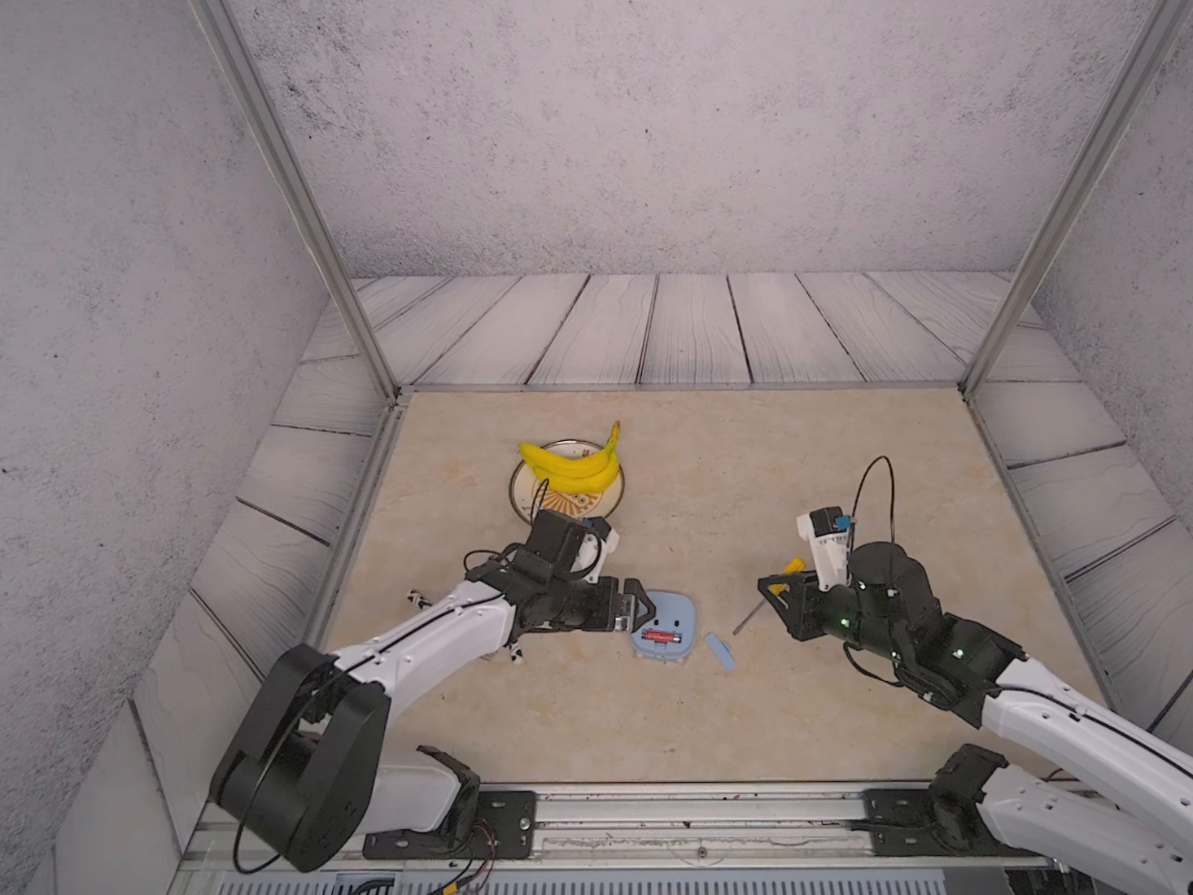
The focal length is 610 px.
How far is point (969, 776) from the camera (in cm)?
65.5
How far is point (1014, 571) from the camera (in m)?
0.97
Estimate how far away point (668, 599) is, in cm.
91.2
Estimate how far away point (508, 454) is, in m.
1.13
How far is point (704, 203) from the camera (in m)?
0.99
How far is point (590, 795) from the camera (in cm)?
77.8
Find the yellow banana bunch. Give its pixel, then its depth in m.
(584, 474), 1.041 m
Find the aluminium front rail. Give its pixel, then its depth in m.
(827, 831), 0.750 m
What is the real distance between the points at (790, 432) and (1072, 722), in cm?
71.5
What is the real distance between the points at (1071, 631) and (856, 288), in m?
0.65
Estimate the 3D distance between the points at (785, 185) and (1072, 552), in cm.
74.7
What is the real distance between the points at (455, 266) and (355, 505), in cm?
46.7
